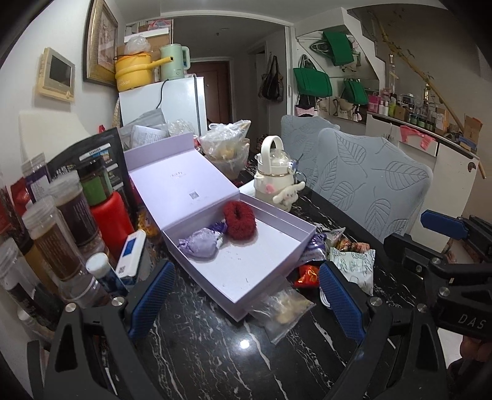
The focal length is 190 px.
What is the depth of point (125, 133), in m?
0.550
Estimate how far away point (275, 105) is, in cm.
215.5
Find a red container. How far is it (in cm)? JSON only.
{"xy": [110, 214], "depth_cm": 27.6}
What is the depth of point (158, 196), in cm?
40.4
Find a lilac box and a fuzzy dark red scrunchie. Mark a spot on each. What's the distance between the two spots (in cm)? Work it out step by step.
Lilac box: at (185, 193), depth ≈ 42.8 cm
Fuzzy dark red scrunchie: at (240, 215), depth ≈ 41.6 cm
Offset across the image ≈ 13.9 cm
Depth offset = 42.8 − 41.6 = 1.2 cm
Straight-line distance = √(offset across the image² + depth offset²) = √(13.9² + 1.2²) = 14.0 cm
